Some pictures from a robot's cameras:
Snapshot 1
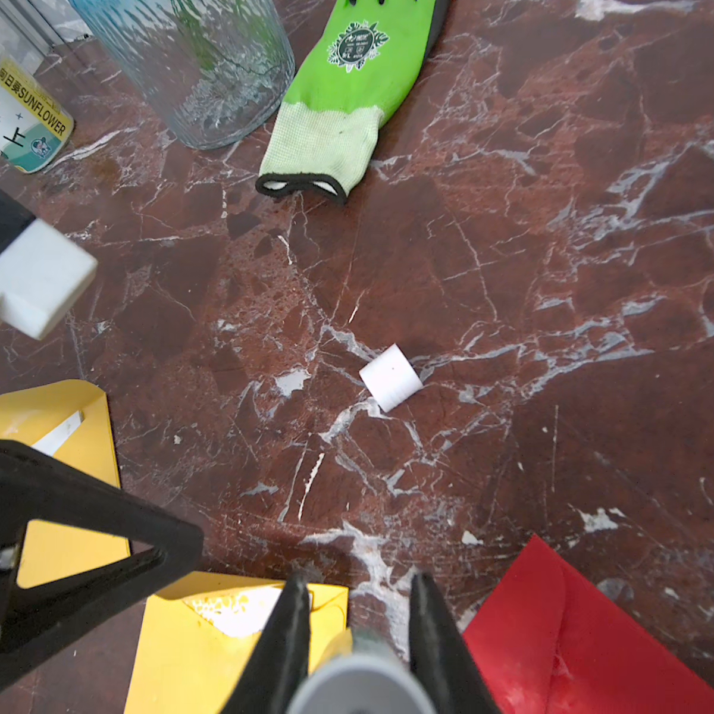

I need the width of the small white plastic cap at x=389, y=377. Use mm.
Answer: 22 mm
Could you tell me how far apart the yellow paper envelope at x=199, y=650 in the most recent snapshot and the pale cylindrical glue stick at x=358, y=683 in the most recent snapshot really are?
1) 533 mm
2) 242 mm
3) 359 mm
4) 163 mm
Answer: 4
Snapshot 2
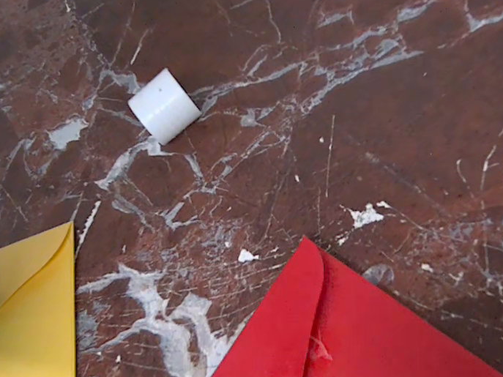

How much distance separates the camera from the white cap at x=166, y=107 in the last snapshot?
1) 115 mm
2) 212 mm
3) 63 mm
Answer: 2
